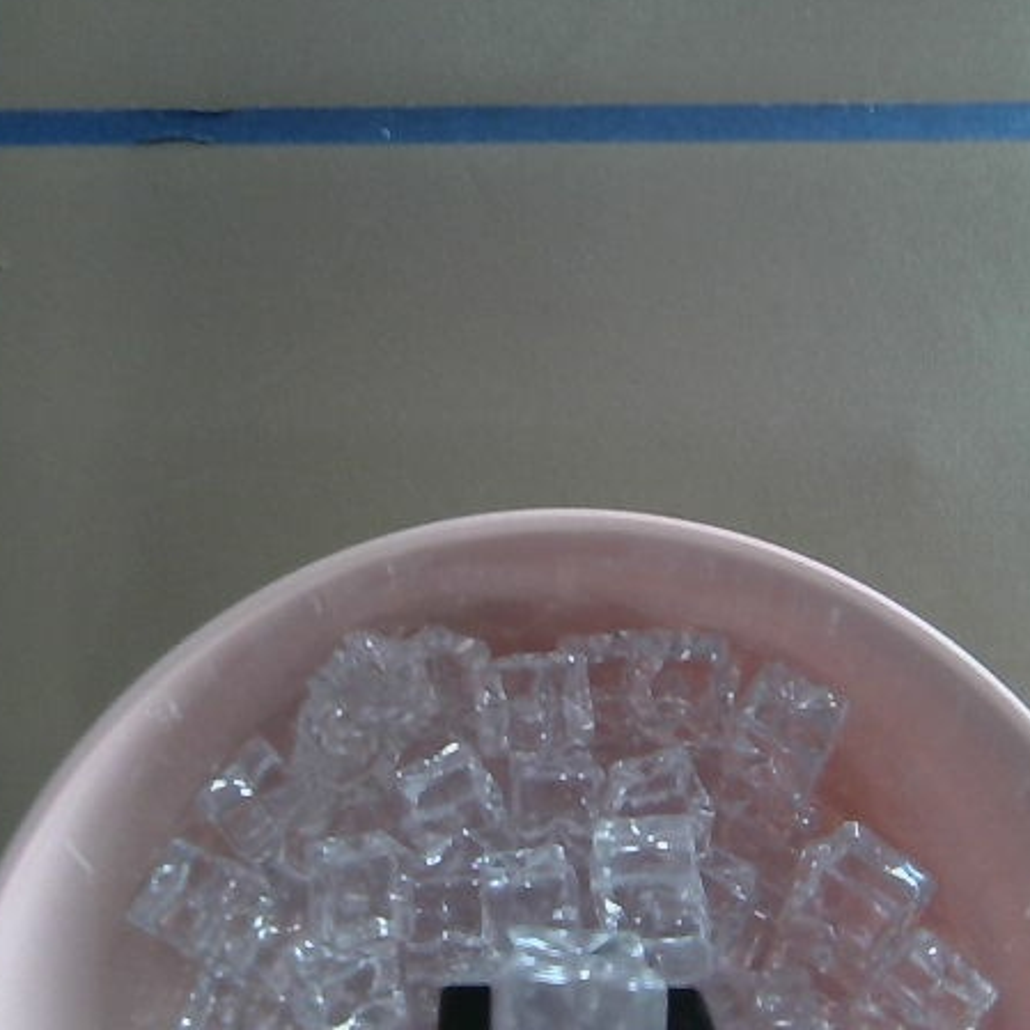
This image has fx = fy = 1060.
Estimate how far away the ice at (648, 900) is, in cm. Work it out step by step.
Real size ≈ 2.2 cm
Endpoints: (597, 909), (703, 891)
Size in pixels = √((703 − 597)² + (909 − 891)²) = 108 px
Distance from the camera = focal length × real size ÷ size in pixels = 1060 × 2.2 ÷ 108 = 21.6 cm
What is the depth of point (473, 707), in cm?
22.3
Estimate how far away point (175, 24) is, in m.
0.288
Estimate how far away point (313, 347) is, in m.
0.280
